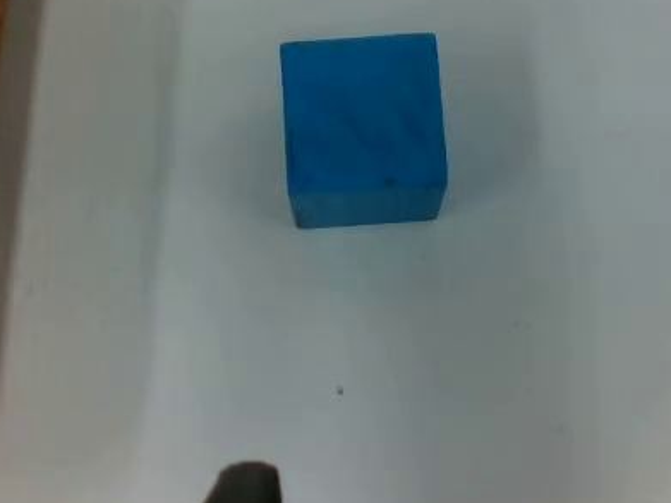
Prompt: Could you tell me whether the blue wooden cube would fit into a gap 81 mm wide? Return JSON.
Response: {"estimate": true}

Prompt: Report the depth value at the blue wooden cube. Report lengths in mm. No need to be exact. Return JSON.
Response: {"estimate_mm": 320}

